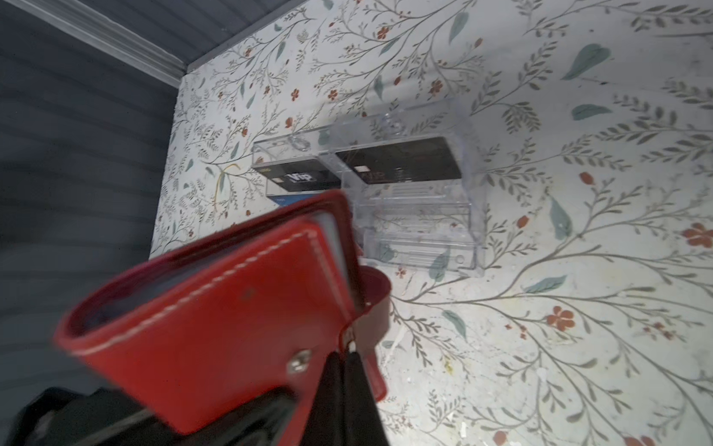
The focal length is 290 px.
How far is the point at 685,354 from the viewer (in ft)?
0.600

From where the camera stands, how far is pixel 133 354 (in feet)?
0.228

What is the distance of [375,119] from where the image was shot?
318 millimetres

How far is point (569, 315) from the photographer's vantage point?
213mm

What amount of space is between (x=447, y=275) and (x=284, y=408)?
0.187 meters

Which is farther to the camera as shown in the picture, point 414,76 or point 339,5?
point 339,5

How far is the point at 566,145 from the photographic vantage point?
22.5 cm

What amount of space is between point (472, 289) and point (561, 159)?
11.7cm

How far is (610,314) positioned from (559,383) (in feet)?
0.182

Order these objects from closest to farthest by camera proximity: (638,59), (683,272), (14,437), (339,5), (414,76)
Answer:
1. (14,437)
2. (683,272)
3. (638,59)
4. (414,76)
5. (339,5)

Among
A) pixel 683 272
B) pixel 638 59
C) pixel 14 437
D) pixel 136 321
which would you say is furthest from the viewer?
pixel 638 59

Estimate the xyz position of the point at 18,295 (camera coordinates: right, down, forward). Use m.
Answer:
(-0.580, 0.115, 0.479)

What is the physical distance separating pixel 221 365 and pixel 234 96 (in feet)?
1.703

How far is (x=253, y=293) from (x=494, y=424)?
236 millimetres

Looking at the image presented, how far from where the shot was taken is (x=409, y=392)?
0.266 meters

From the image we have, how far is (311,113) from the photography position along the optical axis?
1.263 feet

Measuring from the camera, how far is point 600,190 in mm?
211

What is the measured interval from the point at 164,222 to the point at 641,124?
703 mm

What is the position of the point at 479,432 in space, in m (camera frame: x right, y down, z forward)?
(0.093, 0.148, 0.234)

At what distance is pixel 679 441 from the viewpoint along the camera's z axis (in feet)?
0.594

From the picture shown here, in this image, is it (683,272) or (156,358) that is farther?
(683,272)

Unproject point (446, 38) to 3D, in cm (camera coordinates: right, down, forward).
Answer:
(9.2, -17.8, 29.0)
